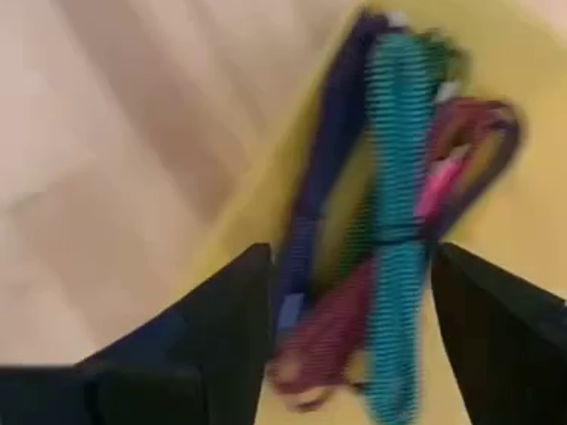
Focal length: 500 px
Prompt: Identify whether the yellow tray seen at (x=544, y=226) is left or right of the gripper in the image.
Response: right

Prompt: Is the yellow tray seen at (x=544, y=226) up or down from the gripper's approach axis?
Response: down

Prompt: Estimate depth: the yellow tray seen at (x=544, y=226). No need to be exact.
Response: approx. 25 cm

